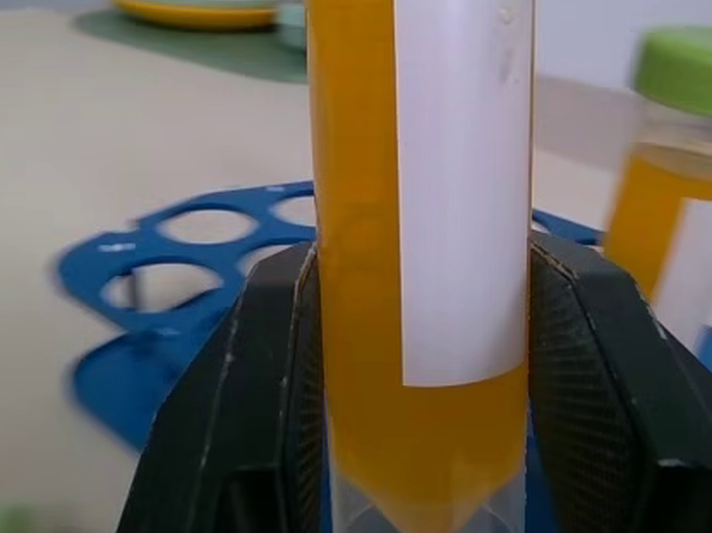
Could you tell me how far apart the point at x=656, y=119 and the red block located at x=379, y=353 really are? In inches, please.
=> I don't see the red block anywhere in the frame.
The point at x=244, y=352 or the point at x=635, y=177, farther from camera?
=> the point at x=635, y=177
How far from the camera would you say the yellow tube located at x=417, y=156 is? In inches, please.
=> 3.0 in
